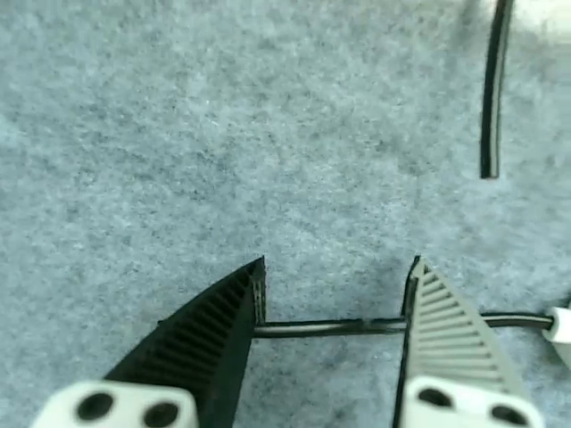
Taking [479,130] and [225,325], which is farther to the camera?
[479,130]

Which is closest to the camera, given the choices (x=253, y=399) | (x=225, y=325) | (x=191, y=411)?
(x=191, y=411)

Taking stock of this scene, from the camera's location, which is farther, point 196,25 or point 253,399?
point 253,399

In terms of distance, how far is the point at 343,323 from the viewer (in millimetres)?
145

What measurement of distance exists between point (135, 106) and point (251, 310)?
7.0cm

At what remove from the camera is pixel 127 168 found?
0.127 metres

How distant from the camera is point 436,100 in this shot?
120 millimetres

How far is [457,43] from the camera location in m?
0.115

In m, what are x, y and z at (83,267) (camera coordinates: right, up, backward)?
(-0.069, -0.018, -0.138)

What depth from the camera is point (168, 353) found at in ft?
0.294

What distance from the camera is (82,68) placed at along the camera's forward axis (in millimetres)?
116

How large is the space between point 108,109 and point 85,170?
21 millimetres

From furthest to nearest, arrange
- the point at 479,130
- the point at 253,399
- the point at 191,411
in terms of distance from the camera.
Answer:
the point at 253,399 → the point at 479,130 → the point at 191,411

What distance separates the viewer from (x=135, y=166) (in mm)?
126

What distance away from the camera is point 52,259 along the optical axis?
0.449ft

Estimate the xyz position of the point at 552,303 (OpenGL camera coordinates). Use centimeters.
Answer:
(9.6, -3.2, -14.5)

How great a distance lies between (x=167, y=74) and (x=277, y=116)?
0.034 metres

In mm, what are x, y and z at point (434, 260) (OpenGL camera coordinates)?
(51, -16, -139)

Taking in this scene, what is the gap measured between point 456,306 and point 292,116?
6.9cm

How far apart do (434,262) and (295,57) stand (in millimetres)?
82

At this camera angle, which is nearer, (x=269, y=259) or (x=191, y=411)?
(x=191, y=411)

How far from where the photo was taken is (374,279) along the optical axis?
141 millimetres

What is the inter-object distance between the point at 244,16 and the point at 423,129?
0.203ft
